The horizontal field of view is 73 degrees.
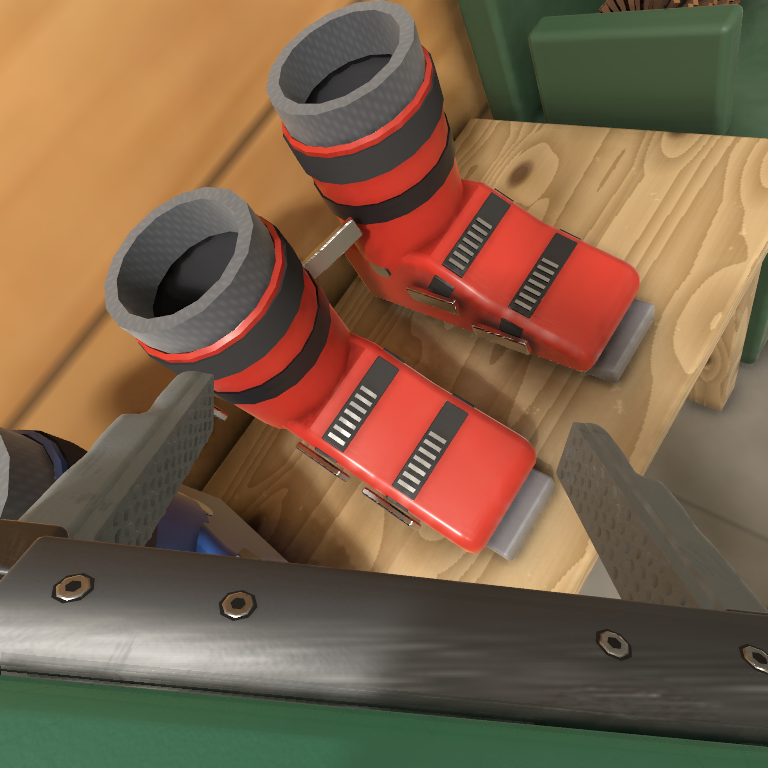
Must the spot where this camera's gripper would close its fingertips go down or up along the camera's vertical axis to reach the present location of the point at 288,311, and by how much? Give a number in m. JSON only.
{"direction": "up", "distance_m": 0.058}

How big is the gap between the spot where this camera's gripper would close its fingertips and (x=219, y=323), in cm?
17.0

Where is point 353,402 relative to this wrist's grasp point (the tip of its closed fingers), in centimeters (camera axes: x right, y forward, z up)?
(-2.6, 23.3, -0.1)

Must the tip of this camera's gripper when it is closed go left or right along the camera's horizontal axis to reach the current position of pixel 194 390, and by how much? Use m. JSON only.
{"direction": "left", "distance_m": 0.055}

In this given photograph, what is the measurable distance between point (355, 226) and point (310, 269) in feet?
0.15

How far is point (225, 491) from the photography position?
0.57 metres

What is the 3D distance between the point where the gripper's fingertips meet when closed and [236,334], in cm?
17.2

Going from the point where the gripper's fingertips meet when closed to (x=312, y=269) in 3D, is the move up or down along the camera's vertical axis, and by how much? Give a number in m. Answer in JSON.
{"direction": "up", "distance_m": 0.098}

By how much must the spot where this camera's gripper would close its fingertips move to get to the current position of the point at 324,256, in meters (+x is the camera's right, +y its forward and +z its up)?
(-0.047, 0.224, 0.108)

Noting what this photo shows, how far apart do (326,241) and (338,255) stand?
15 mm

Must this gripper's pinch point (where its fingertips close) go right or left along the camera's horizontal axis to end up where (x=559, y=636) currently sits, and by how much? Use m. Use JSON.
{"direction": "right", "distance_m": 0.021}

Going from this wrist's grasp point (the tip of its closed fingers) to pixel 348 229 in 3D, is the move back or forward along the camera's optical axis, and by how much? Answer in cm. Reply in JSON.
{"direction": "forward", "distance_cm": 22.2}

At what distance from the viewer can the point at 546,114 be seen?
636mm

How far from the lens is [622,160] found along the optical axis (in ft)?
1.78

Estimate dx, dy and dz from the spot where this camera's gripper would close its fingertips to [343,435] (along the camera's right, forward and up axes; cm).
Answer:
(-3.3, 23.0, -2.6)

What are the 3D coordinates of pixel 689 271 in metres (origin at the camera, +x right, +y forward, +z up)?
(0.266, 0.454, 0.098)

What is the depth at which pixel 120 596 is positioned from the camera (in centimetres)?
6.6

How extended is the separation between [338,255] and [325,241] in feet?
0.05

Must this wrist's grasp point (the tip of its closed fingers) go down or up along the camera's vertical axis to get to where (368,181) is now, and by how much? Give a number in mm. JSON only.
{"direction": "up", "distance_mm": 155}

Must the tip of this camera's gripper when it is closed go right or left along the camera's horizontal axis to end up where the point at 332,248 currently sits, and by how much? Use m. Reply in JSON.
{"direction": "left", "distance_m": 0.041}
